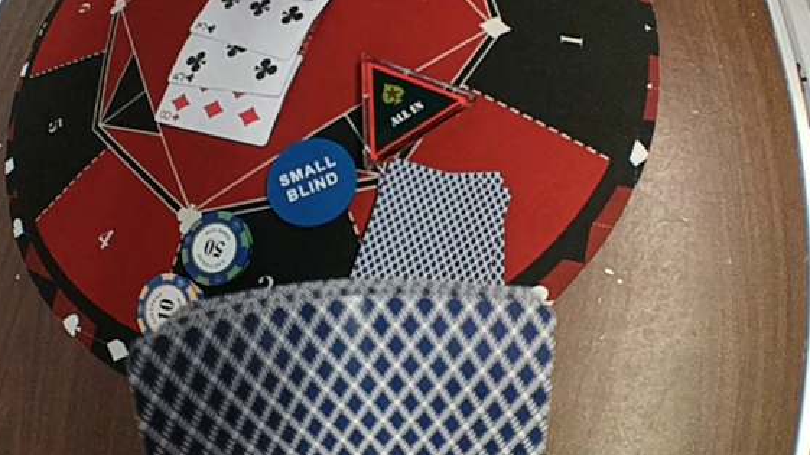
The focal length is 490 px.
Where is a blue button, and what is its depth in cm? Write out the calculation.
Position in the image: (314, 175)
Endpoints: (267, 182), (355, 182)
Apparent size = 355 - 267 = 88 px
True size ≈ 4.8 cm
Distance from the camera = focal length * true size / apparent size = 490 * 4.8 / 88 = 26.7 cm
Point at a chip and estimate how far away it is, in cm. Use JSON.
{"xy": [218, 243], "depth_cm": 24.6}
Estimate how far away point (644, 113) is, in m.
0.229
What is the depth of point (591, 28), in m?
0.251
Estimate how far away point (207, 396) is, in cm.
5.7
